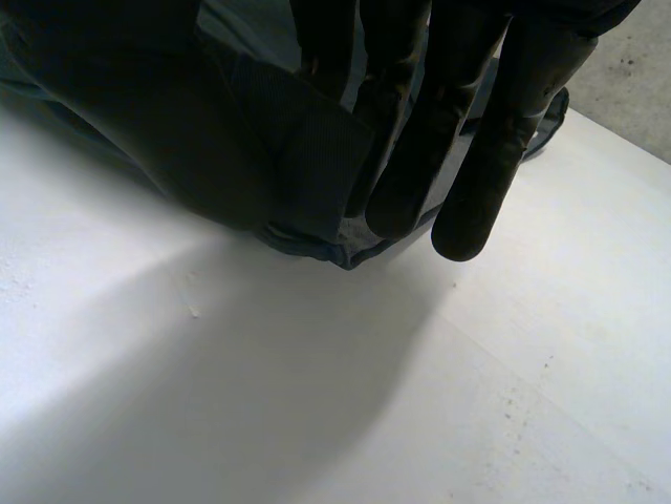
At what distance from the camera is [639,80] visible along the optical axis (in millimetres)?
522

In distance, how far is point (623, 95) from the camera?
537 millimetres

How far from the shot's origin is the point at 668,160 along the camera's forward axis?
534mm

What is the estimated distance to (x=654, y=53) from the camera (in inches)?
19.82

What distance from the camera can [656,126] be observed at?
20.87 inches

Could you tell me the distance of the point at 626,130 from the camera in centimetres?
55.0

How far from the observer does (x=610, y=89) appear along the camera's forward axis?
0.542 metres

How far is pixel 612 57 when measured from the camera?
52.7 centimetres

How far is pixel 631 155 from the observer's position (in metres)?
0.509
